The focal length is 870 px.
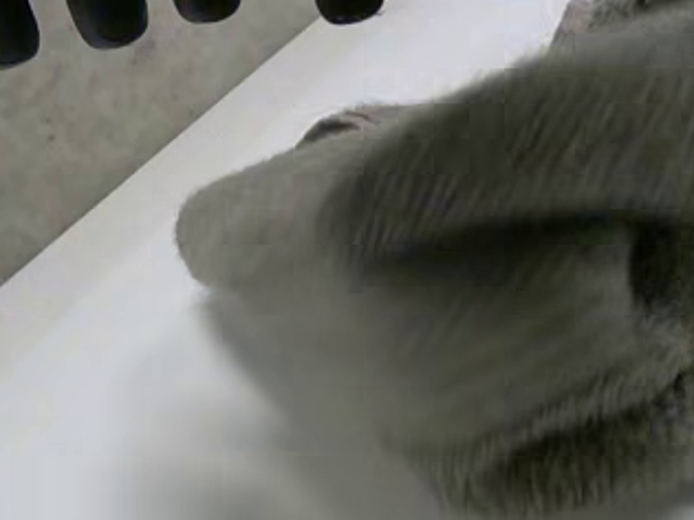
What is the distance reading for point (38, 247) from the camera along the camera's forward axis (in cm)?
60.7

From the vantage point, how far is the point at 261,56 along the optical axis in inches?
28.50

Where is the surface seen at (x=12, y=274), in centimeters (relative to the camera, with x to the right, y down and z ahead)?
(-22.8, 1.0, 59.5)

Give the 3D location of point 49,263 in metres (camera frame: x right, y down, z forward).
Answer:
(-0.194, 0.002, 0.568)

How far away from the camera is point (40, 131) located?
2.005ft

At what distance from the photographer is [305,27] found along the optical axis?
0.76 meters

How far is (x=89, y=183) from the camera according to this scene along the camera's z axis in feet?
2.07

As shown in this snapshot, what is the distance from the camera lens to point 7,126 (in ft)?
1.96

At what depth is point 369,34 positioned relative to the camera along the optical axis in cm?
64.6

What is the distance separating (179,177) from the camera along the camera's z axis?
57.9 cm

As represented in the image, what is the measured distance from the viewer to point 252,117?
60.9 cm
